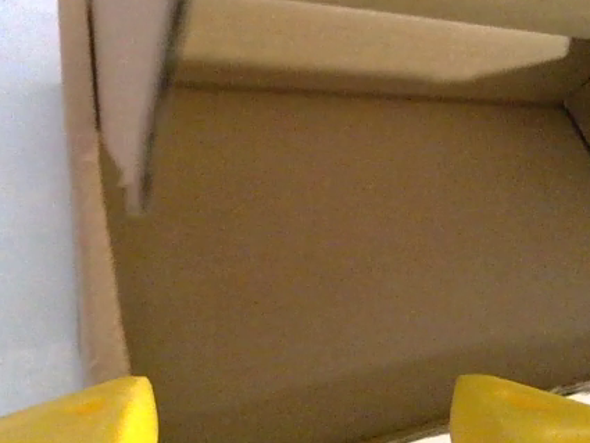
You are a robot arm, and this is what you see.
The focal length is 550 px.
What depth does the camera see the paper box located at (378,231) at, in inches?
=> 9.0
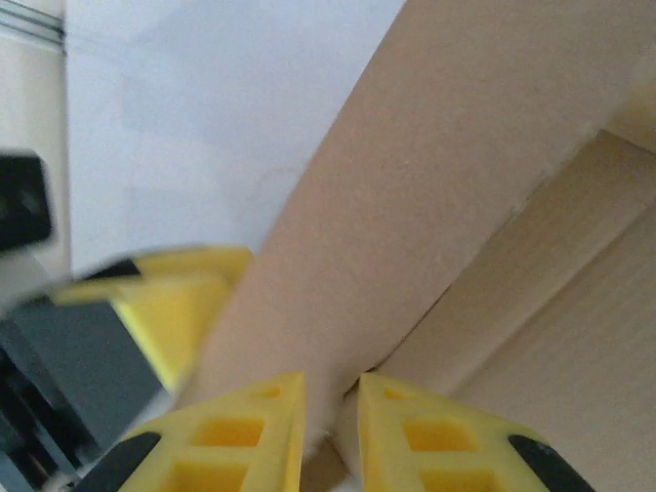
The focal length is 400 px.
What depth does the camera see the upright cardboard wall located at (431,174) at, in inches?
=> 3.5
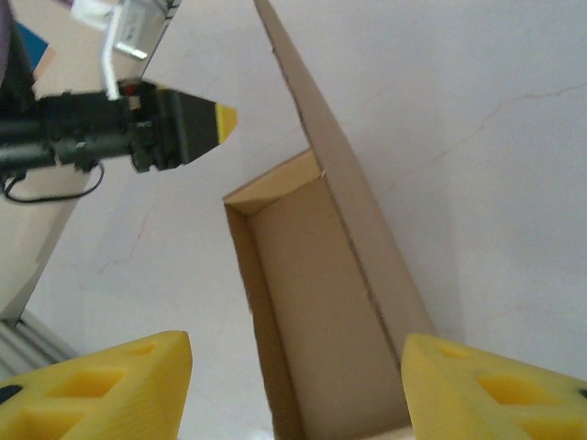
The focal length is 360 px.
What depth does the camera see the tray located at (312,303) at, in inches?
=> 15.4
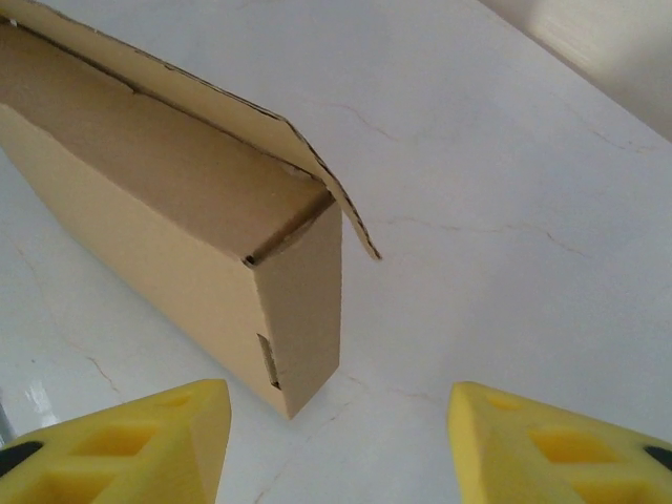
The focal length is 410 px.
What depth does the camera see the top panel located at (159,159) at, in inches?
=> 7.0
